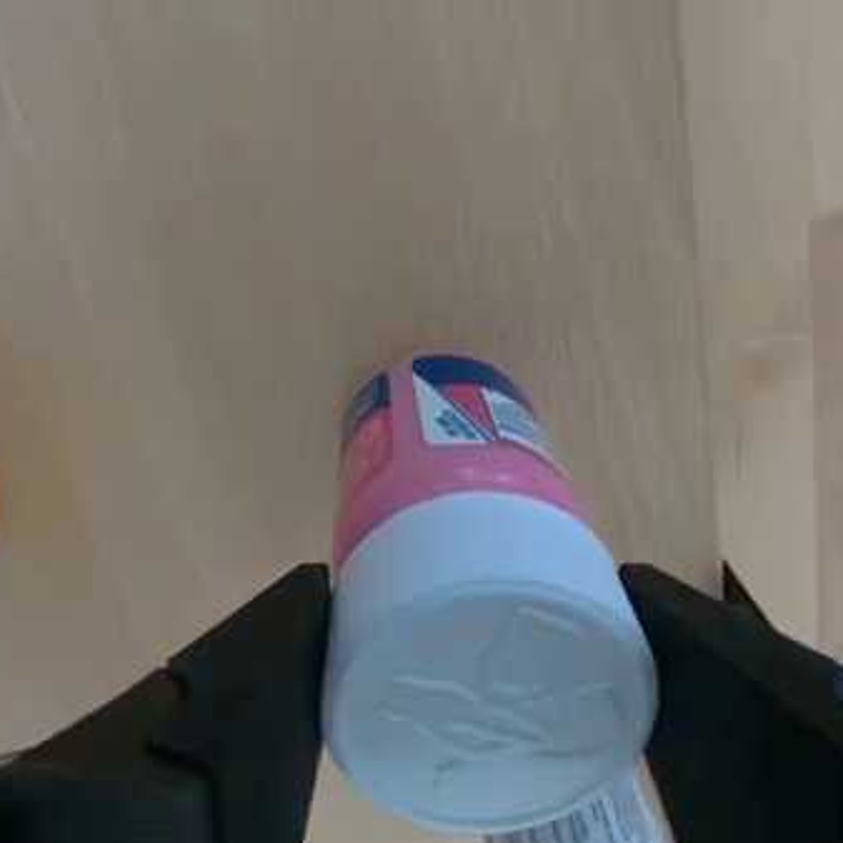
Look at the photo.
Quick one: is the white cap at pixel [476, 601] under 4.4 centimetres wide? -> yep
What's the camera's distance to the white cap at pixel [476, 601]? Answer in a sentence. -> The white cap at pixel [476, 601] lies at roughly 0.082 metres from the camera.
